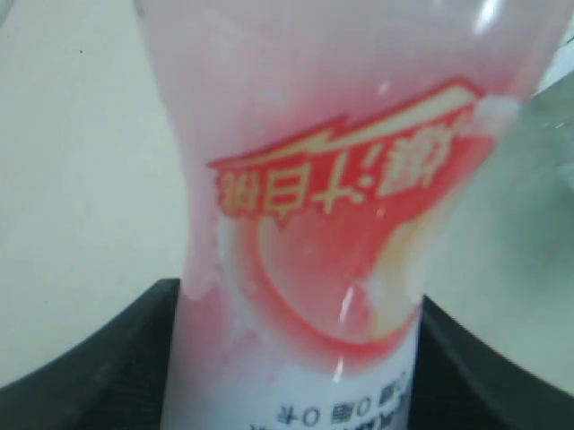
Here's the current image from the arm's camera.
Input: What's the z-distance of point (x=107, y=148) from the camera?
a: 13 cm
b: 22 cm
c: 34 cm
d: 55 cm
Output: c
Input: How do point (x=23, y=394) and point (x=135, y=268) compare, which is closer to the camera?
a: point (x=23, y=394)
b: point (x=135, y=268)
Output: a
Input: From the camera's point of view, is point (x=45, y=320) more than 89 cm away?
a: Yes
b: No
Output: b
